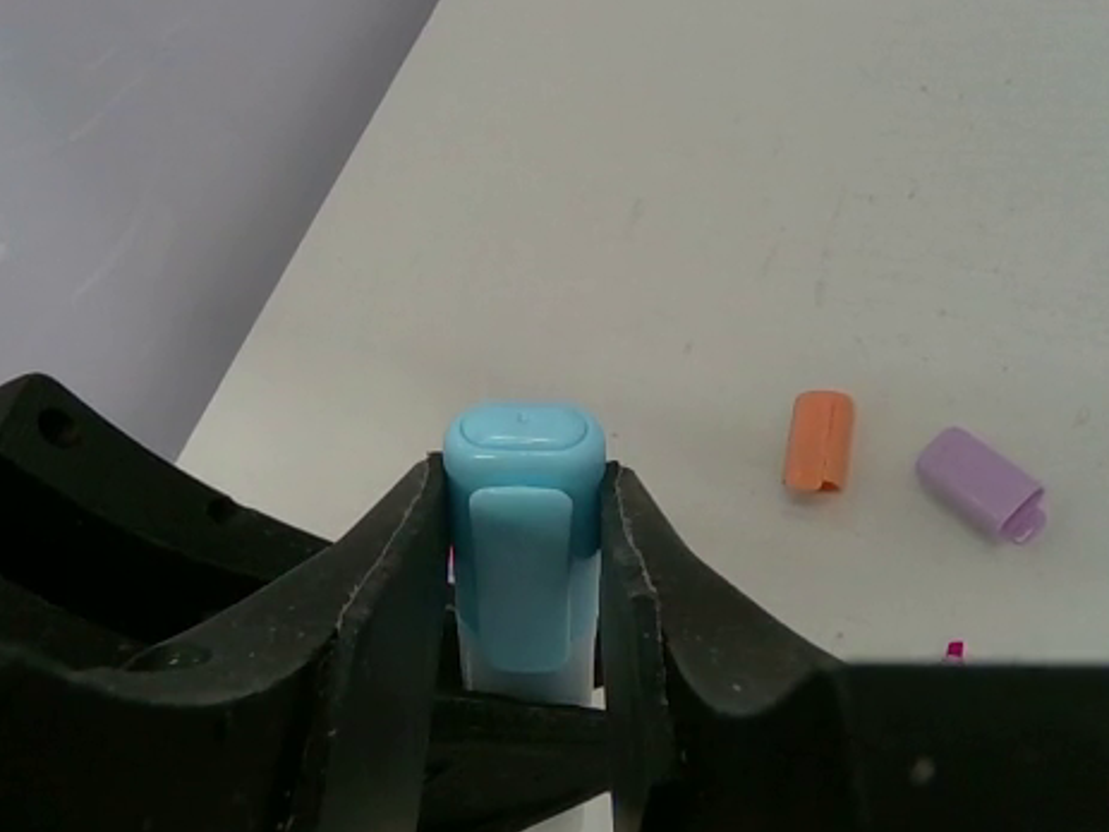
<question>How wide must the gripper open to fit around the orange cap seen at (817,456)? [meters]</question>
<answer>0.023 m.</answer>
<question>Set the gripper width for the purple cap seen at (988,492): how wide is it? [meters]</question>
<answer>0.025 m.</answer>
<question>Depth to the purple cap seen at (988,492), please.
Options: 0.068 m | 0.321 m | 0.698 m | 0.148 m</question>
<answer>0.321 m</answer>
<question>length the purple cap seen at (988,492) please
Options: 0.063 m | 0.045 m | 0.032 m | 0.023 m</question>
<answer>0.045 m</answer>
